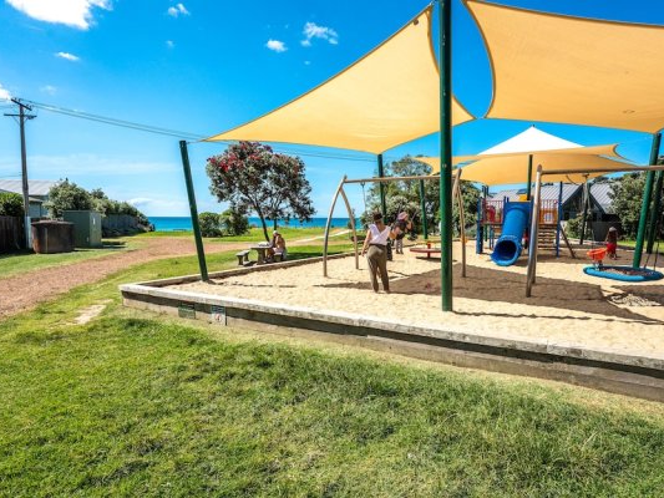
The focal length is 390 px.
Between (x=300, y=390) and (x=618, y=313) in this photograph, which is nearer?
(x=300, y=390)

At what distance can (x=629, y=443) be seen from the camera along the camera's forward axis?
257cm

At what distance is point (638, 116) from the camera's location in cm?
772

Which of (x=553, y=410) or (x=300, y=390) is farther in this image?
(x=300, y=390)

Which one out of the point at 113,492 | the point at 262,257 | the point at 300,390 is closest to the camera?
the point at 113,492

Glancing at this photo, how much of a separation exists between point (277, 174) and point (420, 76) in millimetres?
11788

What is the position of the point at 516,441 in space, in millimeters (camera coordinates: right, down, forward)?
(1283, 1338, 2624)

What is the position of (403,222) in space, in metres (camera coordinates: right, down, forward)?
(2.81, -1.05, 15.04)

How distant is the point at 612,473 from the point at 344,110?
7.50m

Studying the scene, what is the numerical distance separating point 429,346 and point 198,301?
3.63 m

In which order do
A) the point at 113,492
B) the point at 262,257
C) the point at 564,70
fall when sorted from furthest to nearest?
1. the point at 262,257
2. the point at 564,70
3. the point at 113,492

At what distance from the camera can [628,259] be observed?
38.6 ft

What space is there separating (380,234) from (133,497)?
16.9 feet

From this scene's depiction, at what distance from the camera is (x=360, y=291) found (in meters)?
7.21

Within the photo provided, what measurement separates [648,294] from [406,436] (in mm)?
6356

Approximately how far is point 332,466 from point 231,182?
16.8 meters

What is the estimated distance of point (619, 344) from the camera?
13.1 ft

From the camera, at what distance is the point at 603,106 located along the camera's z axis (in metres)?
7.34

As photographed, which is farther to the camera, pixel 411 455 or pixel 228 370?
pixel 228 370

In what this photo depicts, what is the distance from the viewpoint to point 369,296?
676cm

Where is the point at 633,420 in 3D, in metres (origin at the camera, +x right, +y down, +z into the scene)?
(2.30, 1.31, 2.84)

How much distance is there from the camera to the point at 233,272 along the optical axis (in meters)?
9.56

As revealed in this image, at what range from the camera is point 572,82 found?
6421mm
